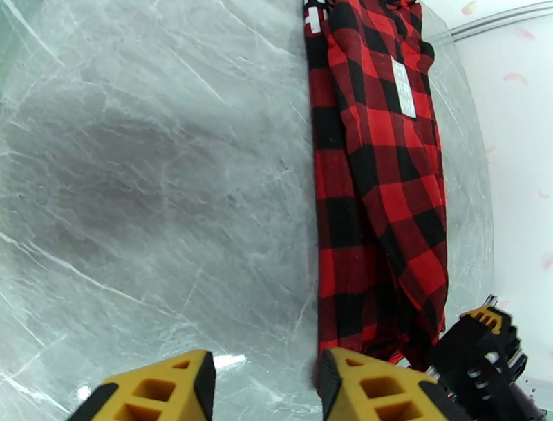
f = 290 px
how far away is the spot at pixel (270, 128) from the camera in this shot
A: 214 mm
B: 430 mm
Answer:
A
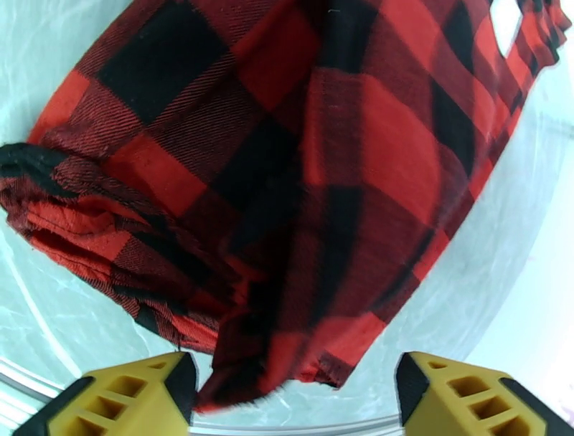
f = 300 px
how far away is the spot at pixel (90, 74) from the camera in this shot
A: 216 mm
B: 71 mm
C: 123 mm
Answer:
B
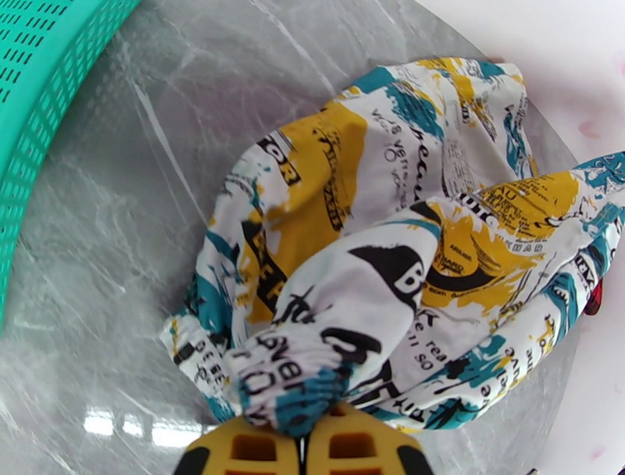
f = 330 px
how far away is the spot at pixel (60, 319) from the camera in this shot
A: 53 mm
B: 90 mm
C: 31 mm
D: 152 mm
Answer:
D
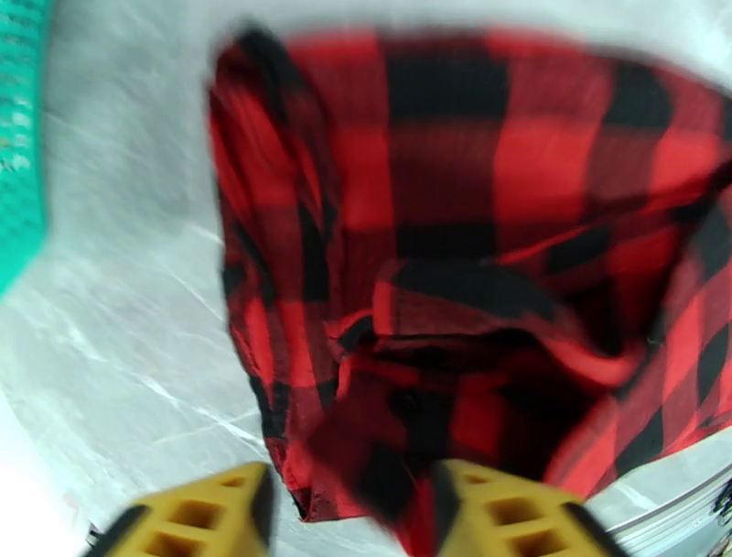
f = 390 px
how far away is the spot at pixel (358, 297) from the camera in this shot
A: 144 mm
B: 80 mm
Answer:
A
